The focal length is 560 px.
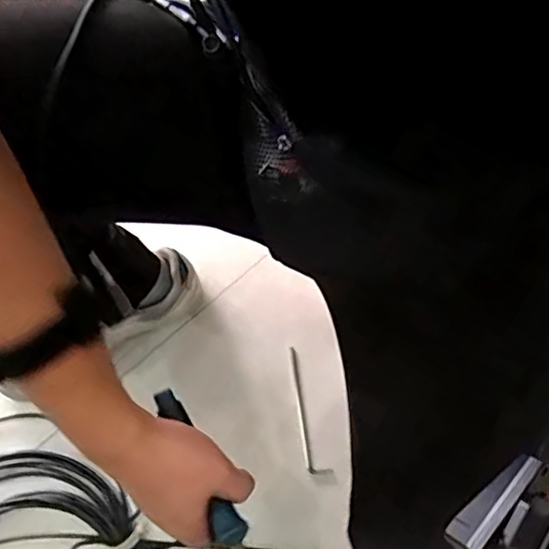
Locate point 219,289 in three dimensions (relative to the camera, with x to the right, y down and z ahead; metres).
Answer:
(-0.076, 0.020, 0.783)

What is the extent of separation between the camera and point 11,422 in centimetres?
69.6

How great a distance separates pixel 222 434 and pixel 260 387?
7.6cm

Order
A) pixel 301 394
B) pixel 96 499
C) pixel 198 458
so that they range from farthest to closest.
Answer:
1. pixel 301 394
2. pixel 96 499
3. pixel 198 458

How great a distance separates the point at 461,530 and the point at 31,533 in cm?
52.7

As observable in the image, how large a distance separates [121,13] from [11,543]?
23.21 inches

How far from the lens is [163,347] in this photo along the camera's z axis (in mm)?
739

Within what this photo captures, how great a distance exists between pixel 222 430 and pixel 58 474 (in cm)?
20.4

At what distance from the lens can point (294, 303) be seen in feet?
2.515

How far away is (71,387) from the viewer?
0.319 metres

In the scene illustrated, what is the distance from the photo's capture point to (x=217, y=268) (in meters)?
0.773

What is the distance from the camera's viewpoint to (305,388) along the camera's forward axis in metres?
0.735

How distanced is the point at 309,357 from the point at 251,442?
0.135 metres

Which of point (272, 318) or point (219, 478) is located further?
point (272, 318)

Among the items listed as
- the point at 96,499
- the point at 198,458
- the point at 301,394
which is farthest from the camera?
the point at 301,394

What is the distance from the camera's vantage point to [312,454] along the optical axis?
70.2 centimetres

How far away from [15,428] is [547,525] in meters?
0.625

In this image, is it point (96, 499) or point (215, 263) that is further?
point (215, 263)

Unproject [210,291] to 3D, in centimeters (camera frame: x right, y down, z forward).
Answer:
(-8.8, 2.4, 77.9)

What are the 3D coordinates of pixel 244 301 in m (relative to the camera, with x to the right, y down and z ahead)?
(-0.042, 0.037, 0.772)

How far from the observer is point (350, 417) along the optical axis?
20.28 inches

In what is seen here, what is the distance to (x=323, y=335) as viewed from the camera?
2.493 ft
